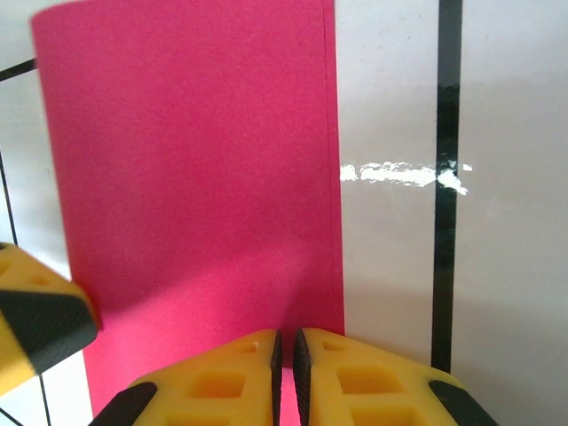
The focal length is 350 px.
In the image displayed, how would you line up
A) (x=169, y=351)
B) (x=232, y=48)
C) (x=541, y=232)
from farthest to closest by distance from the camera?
(x=169, y=351), (x=232, y=48), (x=541, y=232)

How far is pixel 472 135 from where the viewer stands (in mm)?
65

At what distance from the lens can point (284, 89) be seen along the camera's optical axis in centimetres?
8.1

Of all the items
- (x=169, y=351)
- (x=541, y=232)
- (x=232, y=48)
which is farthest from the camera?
(x=169, y=351)

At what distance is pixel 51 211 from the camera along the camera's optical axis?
0.504 ft

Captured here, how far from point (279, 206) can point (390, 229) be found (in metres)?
0.03

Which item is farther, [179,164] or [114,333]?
[114,333]

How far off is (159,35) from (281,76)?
1.59 inches

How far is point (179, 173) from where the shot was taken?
99mm

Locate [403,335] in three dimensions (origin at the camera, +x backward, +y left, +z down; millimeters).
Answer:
(-79, -27, 27)

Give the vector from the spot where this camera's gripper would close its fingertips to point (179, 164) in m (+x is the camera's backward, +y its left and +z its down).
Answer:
(-0.005, 0.031, -0.049)

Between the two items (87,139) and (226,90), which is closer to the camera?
(226,90)

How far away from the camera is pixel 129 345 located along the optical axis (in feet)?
0.40

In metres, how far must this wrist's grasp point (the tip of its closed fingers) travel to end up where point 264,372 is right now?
0.03

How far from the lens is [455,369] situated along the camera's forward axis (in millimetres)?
74

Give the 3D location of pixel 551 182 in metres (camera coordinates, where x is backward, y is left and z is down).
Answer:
(-0.060, -0.047, -0.006)

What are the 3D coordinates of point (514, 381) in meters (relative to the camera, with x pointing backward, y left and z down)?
(-0.069, -0.046, 0.033)

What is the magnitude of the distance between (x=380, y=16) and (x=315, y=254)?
0.174 feet

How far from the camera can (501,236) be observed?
0.07 m

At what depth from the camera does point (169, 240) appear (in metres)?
0.10

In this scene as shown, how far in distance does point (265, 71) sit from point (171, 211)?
0.05 m

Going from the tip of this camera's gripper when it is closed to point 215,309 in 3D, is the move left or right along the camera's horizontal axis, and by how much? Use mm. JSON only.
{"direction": "left", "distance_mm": 22}

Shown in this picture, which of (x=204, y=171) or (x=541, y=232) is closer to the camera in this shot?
(x=541, y=232)

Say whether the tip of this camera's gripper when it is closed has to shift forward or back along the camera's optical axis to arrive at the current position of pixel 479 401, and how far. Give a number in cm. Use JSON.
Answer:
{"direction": "back", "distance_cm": 2.0}

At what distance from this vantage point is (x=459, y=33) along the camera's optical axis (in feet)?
0.21

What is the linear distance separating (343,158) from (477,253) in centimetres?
3.4
